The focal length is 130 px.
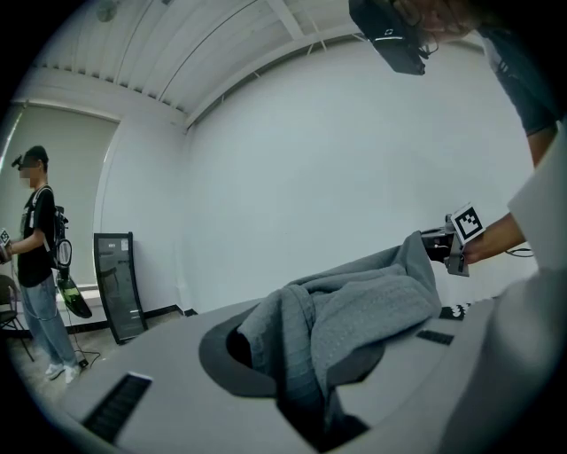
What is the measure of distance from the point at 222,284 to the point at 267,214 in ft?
2.427

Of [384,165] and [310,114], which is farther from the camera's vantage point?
[310,114]

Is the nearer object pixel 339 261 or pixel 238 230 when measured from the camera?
pixel 339 261

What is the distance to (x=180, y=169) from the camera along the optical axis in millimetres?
1527

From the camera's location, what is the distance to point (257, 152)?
913 mm

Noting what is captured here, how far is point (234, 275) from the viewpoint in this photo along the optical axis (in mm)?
985

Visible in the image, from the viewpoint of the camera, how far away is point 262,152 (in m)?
0.890

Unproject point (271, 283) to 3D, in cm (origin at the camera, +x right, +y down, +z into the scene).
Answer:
(-8.2, 36.2, 82.4)

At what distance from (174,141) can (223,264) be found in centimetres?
193.5

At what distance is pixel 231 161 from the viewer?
104.6 centimetres

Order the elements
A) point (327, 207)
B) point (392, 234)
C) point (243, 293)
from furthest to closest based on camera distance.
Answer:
point (243, 293) > point (327, 207) > point (392, 234)

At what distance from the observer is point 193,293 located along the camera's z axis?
4.257ft

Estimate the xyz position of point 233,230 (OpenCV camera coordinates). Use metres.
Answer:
(-0.398, 0.021, 1.011)

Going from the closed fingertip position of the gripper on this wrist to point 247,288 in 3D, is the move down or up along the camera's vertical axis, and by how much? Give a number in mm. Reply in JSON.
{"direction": "down", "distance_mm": 397}

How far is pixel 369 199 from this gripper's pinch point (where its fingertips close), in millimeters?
652

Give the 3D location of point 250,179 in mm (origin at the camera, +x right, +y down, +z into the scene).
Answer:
(-251, -354, 940)

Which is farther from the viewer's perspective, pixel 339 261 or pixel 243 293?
pixel 243 293

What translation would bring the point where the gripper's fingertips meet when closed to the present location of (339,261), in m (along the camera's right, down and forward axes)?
(0.273, 0.118, 0.529)

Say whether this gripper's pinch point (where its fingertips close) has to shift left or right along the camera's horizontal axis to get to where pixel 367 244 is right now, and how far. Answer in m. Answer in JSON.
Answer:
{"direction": "right", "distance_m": 0.391}

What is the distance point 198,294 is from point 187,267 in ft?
1.194

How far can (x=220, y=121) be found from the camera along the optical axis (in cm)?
119.1

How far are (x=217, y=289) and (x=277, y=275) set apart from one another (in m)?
0.678

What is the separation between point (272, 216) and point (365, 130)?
74.0 centimetres

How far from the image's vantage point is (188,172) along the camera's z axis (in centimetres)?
144.4

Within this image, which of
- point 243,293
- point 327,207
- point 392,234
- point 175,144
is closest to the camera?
point 392,234

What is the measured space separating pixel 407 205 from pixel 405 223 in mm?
88

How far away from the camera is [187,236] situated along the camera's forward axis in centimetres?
136.4
